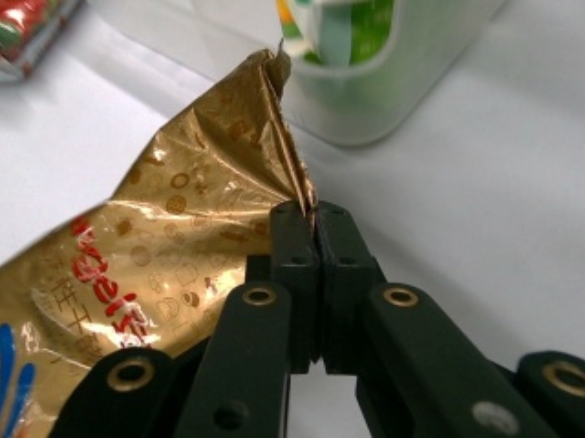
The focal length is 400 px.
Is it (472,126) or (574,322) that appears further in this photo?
(472,126)

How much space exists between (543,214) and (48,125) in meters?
0.252

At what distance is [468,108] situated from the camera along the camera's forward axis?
16.8cm

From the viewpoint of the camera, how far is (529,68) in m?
0.170

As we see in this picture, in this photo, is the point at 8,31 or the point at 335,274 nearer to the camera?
the point at 335,274

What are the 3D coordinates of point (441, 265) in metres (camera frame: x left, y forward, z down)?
(-0.052, 0.141, 0.016)

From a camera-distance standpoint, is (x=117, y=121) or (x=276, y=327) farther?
(x=117, y=121)

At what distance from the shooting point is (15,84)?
0.253 metres

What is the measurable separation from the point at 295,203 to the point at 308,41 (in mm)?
53

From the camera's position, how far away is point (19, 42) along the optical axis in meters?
0.229

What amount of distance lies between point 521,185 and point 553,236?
0.021 metres

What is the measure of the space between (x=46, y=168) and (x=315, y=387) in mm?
183

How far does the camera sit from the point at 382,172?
163 millimetres

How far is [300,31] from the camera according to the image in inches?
5.09

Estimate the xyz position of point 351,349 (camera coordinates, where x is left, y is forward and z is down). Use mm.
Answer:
(-12, 83, 27)

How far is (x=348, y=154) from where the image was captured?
170 mm

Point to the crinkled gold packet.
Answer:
[150,274]

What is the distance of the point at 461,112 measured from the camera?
168mm
